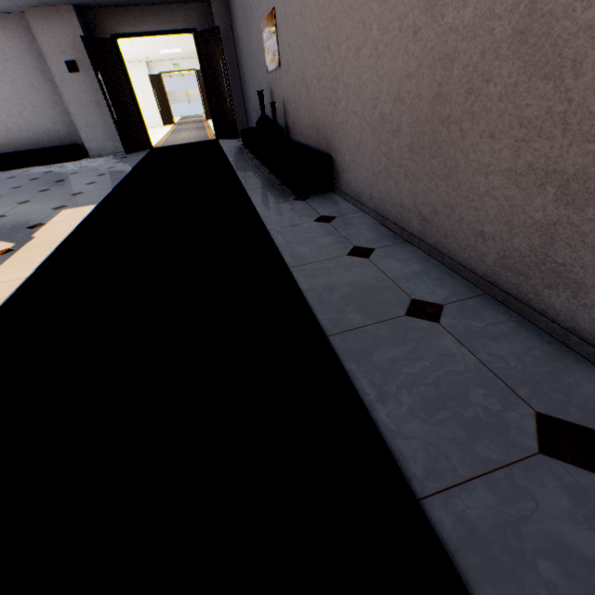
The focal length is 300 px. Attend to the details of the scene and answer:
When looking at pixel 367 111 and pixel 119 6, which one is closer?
pixel 367 111

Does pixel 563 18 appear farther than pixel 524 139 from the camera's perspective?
No

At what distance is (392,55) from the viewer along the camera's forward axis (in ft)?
6.36

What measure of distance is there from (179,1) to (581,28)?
31.1 ft

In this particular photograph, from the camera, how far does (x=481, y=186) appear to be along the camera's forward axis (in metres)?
1.52

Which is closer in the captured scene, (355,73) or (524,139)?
(524,139)

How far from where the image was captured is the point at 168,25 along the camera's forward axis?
743 centimetres

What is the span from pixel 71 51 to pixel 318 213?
838 centimetres

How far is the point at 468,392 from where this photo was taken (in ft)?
3.73

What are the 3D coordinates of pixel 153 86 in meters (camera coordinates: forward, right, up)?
(16.34, -7.89, 11.57)

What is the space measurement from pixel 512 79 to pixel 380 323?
118cm

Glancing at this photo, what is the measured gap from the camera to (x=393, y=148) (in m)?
2.16

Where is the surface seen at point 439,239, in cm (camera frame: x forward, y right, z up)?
(192, 91, 37)

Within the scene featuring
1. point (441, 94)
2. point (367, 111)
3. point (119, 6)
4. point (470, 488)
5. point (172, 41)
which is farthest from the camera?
point (172, 41)

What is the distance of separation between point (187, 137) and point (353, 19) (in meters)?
10.00

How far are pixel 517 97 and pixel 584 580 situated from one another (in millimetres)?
1624

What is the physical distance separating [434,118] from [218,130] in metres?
8.75

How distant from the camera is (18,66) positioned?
7.10 metres

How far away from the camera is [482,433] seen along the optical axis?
1.00 m

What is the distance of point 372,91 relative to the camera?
2.26m

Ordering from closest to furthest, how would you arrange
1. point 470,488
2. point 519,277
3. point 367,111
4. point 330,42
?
1. point 470,488
2. point 519,277
3. point 367,111
4. point 330,42

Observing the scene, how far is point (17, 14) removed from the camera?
668 cm

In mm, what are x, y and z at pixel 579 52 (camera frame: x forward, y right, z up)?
(1019, 966, 839)
